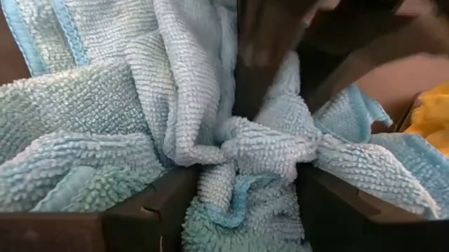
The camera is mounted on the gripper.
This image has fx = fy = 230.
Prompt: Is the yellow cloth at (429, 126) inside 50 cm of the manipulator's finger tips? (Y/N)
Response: Y.

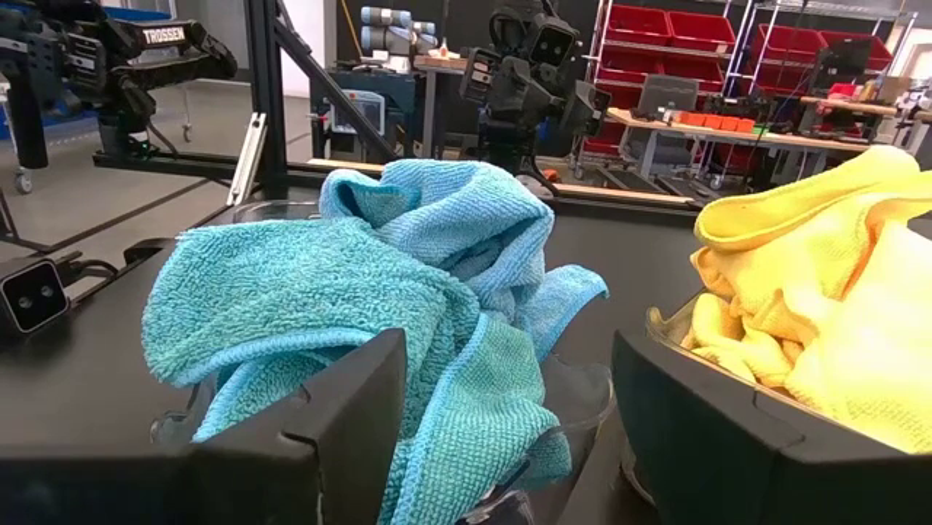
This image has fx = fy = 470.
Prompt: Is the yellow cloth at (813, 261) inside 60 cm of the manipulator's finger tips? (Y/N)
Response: Y.

